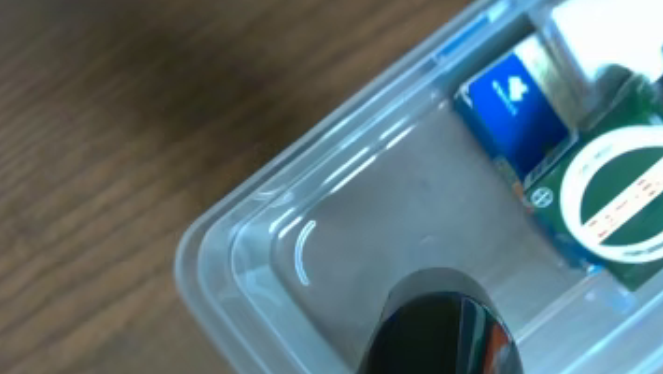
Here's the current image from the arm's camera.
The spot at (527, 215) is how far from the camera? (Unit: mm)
As far as I can tell, the spot at (527, 215) is 289 mm from the camera.
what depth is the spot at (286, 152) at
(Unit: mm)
From where the picture was taken, the spot at (286, 152) is about 302 mm away.
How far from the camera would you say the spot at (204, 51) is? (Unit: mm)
The spot at (204, 51) appears at a camera distance of 308 mm.
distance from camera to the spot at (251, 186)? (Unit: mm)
The spot at (251, 186) is at a depth of 302 mm.
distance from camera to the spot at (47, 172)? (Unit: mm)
The range from the camera to the spot at (47, 172) is 310 mm.
